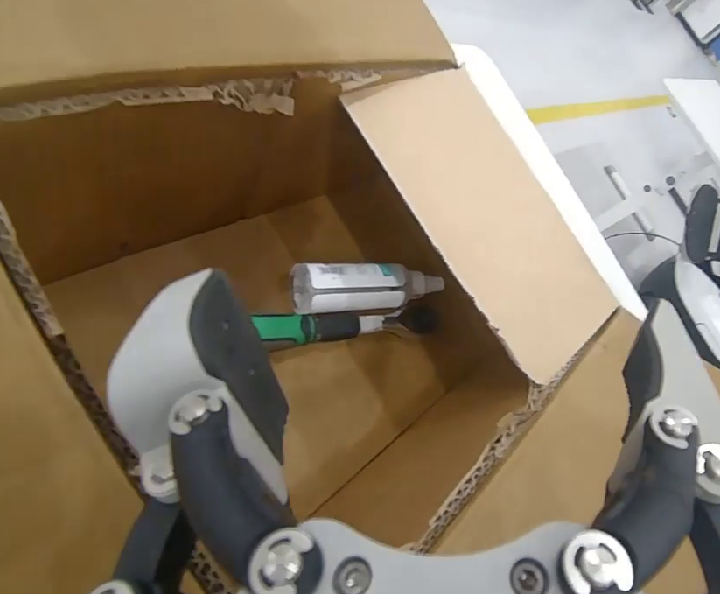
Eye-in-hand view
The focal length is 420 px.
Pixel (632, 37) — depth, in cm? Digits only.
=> 345.1
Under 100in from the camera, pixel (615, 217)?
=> yes
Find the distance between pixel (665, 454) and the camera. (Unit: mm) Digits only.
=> 66
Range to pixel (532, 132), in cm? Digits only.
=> 63.0
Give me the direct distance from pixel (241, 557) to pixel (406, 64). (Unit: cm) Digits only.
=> 29.4
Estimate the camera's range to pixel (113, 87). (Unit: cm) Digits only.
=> 18.9
